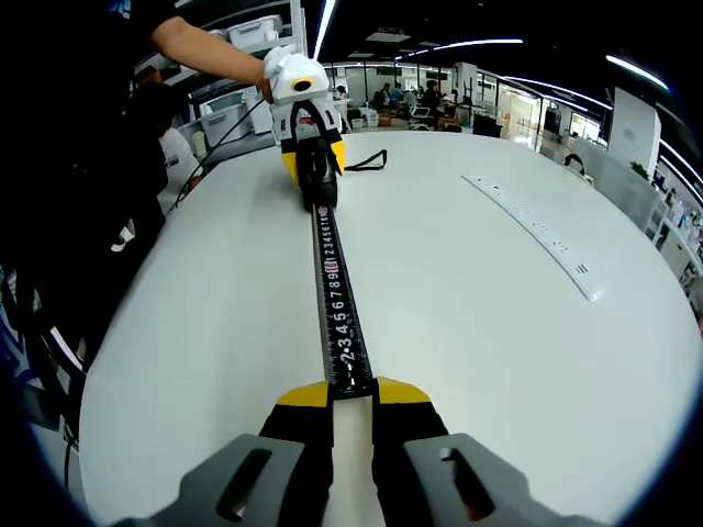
<question>Which sits in front relative to the camera, the surface at (374, 137) or the surface at (283, 316)?</question>
<answer>the surface at (283, 316)</answer>
<question>Estimate depth: the surface at (519, 118).</question>
<answer>3.600 metres</answer>
<question>Find which of the power strip and the surface at (232, 156) lies farther from the camera.</question>
<answer>the surface at (232, 156)</answer>
